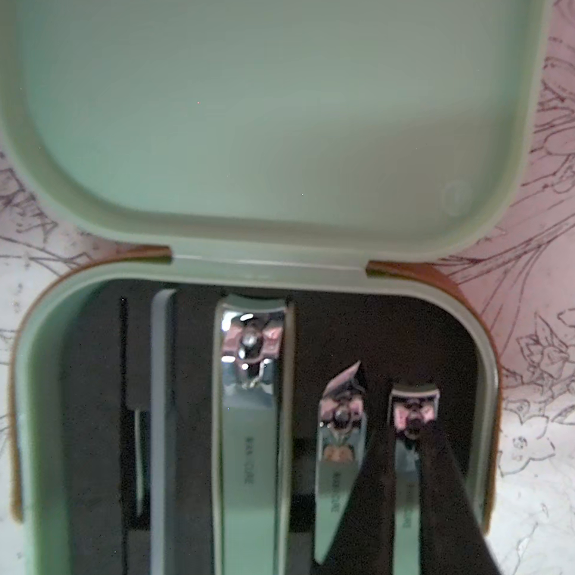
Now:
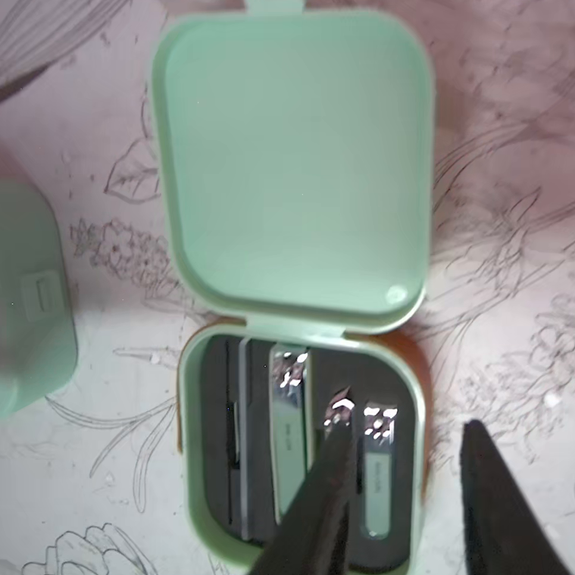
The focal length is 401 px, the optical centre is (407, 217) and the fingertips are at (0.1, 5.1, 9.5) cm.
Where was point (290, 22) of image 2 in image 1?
out of view
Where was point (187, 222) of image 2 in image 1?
[37, 74]
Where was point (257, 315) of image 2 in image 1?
[191, 241]
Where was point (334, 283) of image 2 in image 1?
[348, 180]
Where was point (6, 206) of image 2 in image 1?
out of view
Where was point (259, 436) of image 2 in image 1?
[188, 466]
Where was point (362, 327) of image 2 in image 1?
[401, 253]
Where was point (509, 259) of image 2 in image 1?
out of view
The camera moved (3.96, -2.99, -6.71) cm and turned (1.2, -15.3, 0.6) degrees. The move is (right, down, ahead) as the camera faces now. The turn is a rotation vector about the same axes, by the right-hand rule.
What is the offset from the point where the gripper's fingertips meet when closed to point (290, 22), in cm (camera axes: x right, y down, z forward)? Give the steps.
Same point in image 1: out of view, so can't triangulate
Depth: about 14.3 cm
Right of the camera: about -4.2 cm
Down from the camera: about -6.5 cm
From the fingertips = (right, down, depth) - fingertips = (-4.2, -6.5, 14.3) - (0.1, 5.1, 9.5) = (-4.3, -11.6, 4.8) cm
Would closing now pinch that exact spot? no
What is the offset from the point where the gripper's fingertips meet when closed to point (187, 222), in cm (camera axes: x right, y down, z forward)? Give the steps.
Same point in image 1: (37, 74)
Lens distortion: small
With the camera's turn undone = (37, 74) rotated by (-1.2, 15.3, -0.6) degrees = (200, 110)
Disparity in y = 110 - 222 = -112 px
Pixels from centre = 110 - 217 = -107 px
Depth = (focal length * move down - pixels from centre * move ahead) / disparity = (401 * (-2.99) - (-107) * (-6.71)) / (-112) = (-1198.99 - 717.97) / (-112) = -1916.96 / (-112) = 17.1 cm
Right of the camera = (x - centre x) * depth / focal length = (187 - 407) * 17.1 / 401 = -9.4 cm
Down from the camera = (y - centre y) * depth / focal length = (222 - 217) * 17.1 / 401 = 0.2 cm
From the fingertips = (right, down, depth) - fingertips = (-9.4, 0.2, 17.1) - (0.1, 5.1, 9.5) = (-9.5, -4.9, 7.6) cm
Would closing now pinch that exact spot? no
